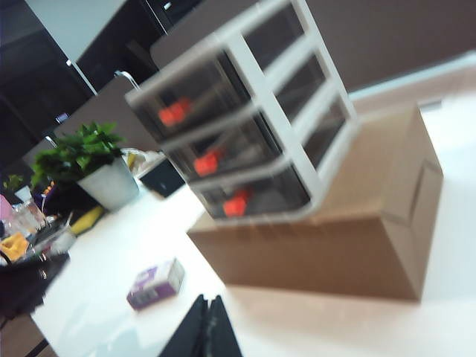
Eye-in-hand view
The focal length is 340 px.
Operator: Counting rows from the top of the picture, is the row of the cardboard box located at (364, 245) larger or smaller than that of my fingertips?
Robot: Smaller.
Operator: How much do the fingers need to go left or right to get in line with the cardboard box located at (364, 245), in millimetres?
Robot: 103 millimetres to the right.
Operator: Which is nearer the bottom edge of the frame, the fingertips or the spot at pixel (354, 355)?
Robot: The spot at pixel (354, 355).
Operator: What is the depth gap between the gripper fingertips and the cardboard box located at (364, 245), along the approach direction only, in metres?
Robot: 0.142 metres.
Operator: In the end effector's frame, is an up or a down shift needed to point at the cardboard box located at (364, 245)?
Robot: Down.
